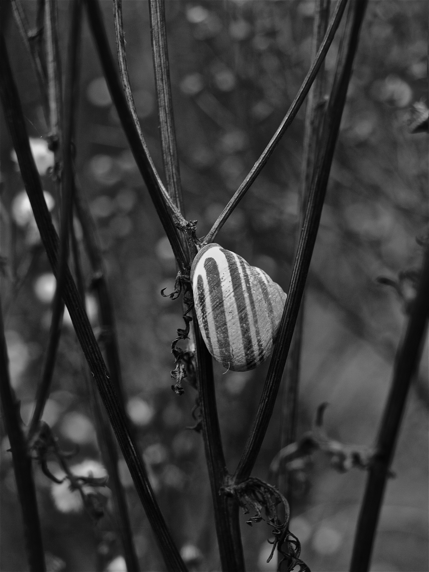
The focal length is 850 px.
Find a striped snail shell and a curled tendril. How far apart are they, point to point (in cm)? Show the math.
Striped snail shell: at (235, 308), depth ≈ 13.1 cm
Curled tendril: at (182, 334), depth ≈ 13.2 cm
Gap across the image ≈ 0.9 cm
Depth gap = 13.2 - 13.1 = 0.1 cm
Total distance = √(gap across the image² + depth gap²) = √(0.9² + 0.1²) = 0.9 cm
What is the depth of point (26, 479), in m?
0.147
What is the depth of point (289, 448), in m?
0.184
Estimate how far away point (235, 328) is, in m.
0.130
